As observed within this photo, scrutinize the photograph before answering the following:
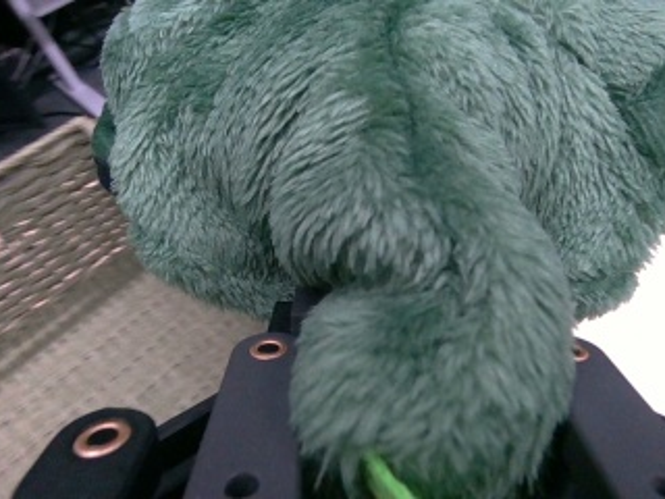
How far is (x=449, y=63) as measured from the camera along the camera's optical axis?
3.27 inches

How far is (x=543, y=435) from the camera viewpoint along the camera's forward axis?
6.2 cm

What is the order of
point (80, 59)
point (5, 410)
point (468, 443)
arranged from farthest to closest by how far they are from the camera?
1. point (80, 59)
2. point (5, 410)
3. point (468, 443)

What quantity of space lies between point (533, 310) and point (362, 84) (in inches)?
1.91

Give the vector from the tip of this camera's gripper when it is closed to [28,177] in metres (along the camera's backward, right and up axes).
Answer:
(-0.173, -0.203, 0.052)

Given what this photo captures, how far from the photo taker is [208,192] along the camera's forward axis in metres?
0.10

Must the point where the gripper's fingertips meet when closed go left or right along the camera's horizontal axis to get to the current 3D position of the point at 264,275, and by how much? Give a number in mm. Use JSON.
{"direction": "left", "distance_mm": 29}

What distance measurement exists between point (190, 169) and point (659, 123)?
0.318 feet

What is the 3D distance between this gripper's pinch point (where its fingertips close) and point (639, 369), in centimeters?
26.5

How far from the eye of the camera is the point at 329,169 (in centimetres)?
7.8

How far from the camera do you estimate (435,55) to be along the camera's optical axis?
8.3cm

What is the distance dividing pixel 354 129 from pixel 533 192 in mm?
39

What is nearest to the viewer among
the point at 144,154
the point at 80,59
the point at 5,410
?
the point at 144,154

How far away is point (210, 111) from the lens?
0.301 feet

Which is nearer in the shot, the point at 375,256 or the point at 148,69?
the point at 375,256

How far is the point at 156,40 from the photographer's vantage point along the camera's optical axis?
0.314 ft

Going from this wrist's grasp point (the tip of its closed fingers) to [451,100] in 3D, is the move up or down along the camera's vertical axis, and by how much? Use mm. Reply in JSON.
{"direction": "up", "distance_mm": 35}

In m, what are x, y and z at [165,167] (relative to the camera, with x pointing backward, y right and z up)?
(-0.095, -0.035, 0.017)

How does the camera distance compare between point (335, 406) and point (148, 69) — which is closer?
point (335, 406)

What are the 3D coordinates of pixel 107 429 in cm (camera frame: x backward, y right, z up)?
(-6.7, -3.3, -2.6)

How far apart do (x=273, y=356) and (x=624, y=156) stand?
0.08m

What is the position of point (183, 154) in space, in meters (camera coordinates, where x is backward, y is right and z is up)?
(-0.094, -0.031, 0.019)

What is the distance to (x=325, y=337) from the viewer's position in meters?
0.07

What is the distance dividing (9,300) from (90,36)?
179.8 cm

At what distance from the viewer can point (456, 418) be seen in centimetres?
6.0

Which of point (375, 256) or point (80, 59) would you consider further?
point (80, 59)
